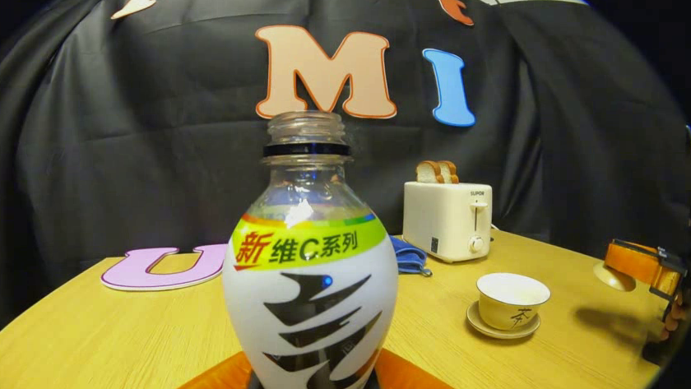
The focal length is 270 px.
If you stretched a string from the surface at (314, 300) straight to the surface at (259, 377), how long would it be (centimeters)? 5.6 centimeters.
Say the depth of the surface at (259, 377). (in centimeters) 7.5 centimeters.
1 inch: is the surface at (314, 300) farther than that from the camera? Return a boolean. True
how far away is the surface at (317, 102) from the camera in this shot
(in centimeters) 65.4 centimeters.
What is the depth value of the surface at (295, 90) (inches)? 25.1 inches.
